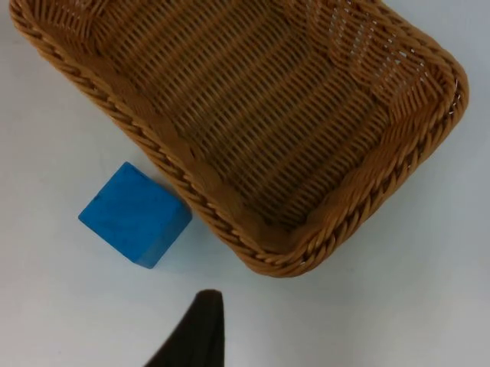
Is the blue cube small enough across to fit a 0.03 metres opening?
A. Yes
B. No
B. No
